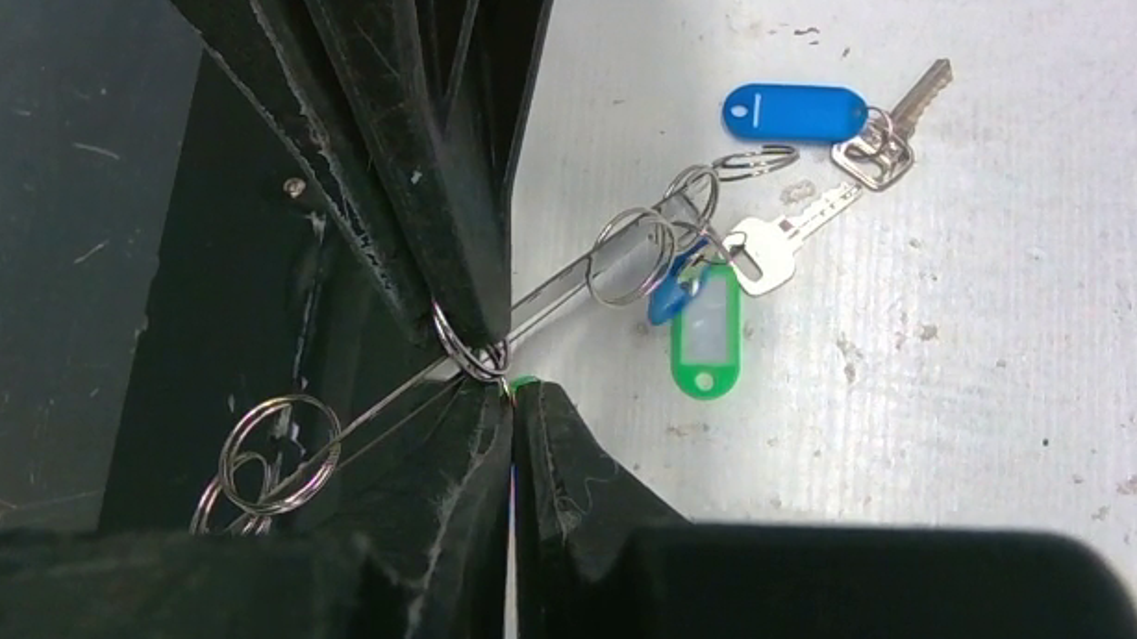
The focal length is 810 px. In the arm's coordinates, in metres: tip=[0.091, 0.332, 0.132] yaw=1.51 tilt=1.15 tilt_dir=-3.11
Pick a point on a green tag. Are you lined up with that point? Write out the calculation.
Green tag: at (704, 330)
Spot straight below the gripper: (599, 454)
Offset right in the image ≈ 0.038 m
Offset up in the image ≈ 0.040 m
Image right, in the arm's axes = (cos(yaw), sin(yaw)) = (cos(1.51), sin(1.51)) = (0.061, 0.998)
Image up, in the arm's axes = (-sin(yaw), cos(yaw)) = (-0.998, 0.061)
Move = offset right × image right + offset up × image up = 0.038 × (0.061, 0.998) + 0.040 × (-0.998, 0.061) = (-0.038, 0.040) m
New position = tip + move = (0.091, 0.332) + (-0.038, 0.040) = (0.053, 0.372) m
Distance to move = √((-0.038)² + 0.040²) = 0.055 m
Lined up (within 0.02 m)? 0.055 ≥ 0.02, so no
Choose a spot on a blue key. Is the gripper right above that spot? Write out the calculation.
Blue key: at (776, 113)
Spot straight below the gripper: (599, 454)
Offset right in the image ≈ 0.067 m
Offset up in the image ≈ 0.116 m
Image right, in the arm's axes = (cos(yaw), sin(yaw)) = (cos(1.51), sin(1.51)) = (0.061, 0.998)
Image up, in the arm's axes = (-sin(yaw), cos(yaw)) = (-0.998, 0.061)
Move = offset right × image right + offset up × image up = 0.067 × (0.061, 0.998) + 0.116 × (-0.998, 0.061) = (-0.112, 0.074) m
New position = tip + move = (0.091, 0.332) + (-0.112, 0.074) = (-0.021, 0.406) m
Distance to move = √((-0.112)² + 0.074²) = 0.134 m
Lined up (within 0.02 m)? 0.134 ≥ 0.02, so no
